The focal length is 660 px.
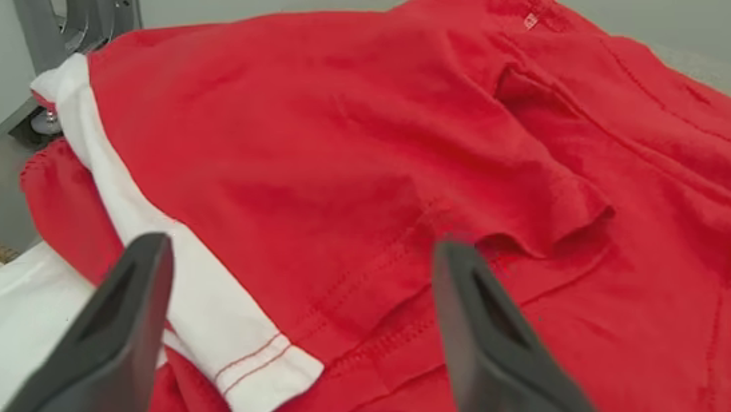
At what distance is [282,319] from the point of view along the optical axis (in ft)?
0.57

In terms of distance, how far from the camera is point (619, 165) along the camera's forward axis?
223mm

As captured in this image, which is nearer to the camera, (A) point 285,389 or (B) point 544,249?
(A) point 285,389

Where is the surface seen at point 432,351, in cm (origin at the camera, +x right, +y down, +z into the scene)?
(1.7, 3.9, 17.6)

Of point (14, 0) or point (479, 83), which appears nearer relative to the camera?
point (479, 83)

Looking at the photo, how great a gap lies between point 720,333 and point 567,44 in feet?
0.43

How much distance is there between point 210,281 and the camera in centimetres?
17.3

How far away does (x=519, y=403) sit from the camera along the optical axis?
80 mm

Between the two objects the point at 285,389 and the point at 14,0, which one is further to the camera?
the point at 14,0

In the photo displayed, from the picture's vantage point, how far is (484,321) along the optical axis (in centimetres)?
9.1

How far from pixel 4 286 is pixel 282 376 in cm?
12.2

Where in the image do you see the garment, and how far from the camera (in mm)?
(389,167), 194 mm

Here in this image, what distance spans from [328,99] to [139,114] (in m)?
0.07

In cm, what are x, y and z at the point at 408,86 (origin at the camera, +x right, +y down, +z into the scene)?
(1.4, -4.0, 22.3)

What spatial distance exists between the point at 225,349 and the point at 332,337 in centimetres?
3.2

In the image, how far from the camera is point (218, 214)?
0.622 feet

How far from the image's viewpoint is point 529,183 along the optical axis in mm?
195

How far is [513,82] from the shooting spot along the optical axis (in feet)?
0.76
